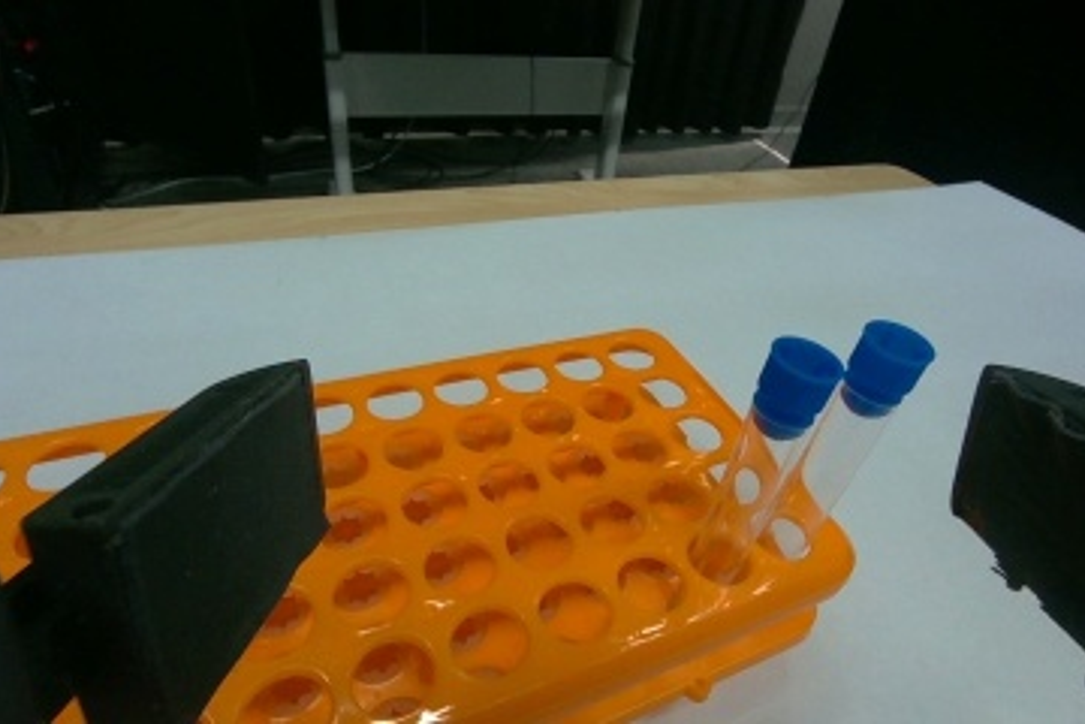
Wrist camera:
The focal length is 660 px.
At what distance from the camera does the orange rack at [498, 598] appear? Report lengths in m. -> 0.163 m
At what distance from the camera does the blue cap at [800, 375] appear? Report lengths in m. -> 0.138 m
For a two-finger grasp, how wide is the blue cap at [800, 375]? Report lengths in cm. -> 1.4 cm
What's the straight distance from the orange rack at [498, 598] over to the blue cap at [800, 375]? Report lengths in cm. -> 9.1 cm
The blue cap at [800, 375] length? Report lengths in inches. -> 0.9 in
